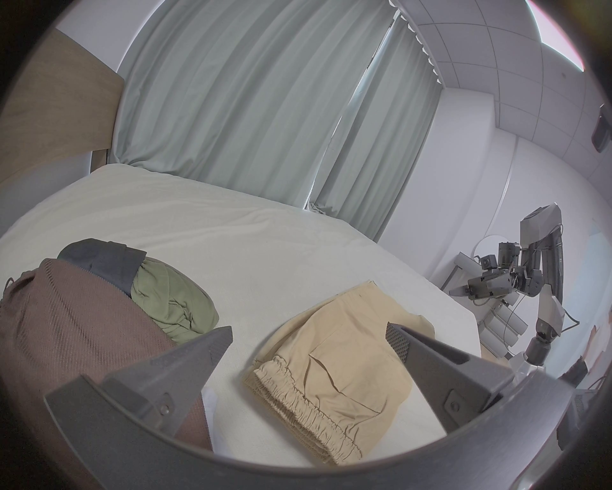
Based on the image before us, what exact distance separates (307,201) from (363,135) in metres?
0.780

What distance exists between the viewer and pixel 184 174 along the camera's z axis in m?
0.807

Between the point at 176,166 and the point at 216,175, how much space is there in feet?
0.835

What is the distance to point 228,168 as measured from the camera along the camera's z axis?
955 millimetres

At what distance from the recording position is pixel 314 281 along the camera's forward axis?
1.392 feet

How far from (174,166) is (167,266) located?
90.2 centimetres

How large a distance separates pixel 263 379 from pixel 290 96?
1.329 meters

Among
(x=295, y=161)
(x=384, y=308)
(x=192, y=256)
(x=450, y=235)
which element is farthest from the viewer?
(x=450, y=235)

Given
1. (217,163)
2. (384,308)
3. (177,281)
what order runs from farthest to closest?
(217,163), (384,308), (177,281)

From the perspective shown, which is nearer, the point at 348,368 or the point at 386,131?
the point at 348,368

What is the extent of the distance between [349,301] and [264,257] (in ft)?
0.791

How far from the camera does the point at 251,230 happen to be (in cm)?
54.3

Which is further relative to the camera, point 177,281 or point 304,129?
point 304,129

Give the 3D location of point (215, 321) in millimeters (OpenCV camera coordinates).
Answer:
(-128, 108, 203)

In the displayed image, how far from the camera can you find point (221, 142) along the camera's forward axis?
0.851 metres

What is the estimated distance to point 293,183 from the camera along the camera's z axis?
124.9 cm

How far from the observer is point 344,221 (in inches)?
69.38

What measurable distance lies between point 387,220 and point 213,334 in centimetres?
236.8

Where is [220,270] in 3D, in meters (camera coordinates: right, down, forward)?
(-0.174, 0.050, 0.311)

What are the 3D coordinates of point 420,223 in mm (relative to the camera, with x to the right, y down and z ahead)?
(1443, -270, 1810)

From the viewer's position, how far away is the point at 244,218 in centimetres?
62.1

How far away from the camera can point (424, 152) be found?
1.723 m

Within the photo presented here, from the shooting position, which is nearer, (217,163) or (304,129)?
(217,163)
